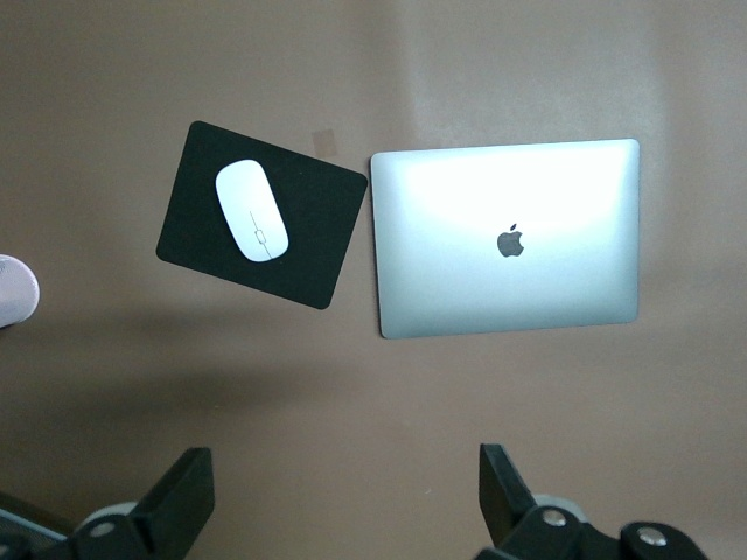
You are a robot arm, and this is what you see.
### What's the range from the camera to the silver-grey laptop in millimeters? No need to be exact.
514

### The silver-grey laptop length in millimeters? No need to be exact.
301

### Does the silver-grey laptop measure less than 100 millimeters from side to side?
nope

